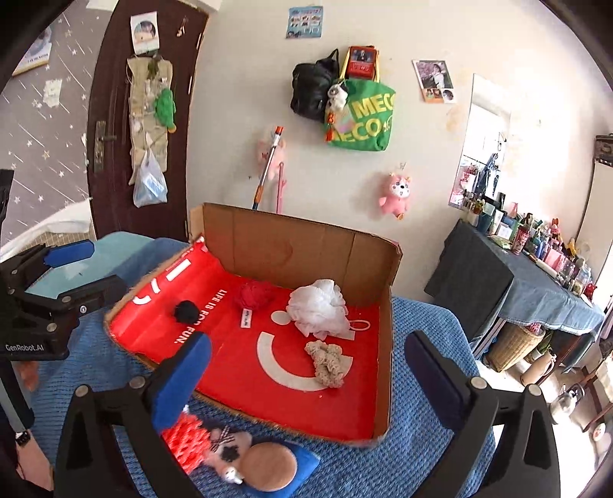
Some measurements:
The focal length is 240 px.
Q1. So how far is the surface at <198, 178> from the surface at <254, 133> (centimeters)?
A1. 53

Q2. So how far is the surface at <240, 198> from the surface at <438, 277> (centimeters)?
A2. 136

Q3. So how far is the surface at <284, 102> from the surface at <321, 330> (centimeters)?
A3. 129

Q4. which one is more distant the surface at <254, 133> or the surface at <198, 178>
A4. surface at <198, 178>

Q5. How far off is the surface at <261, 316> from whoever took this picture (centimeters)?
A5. 36

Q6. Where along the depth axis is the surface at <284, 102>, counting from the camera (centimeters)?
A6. 110

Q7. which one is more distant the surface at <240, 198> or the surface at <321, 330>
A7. surface at <240, 198>

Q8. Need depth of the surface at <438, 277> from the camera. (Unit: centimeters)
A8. 130

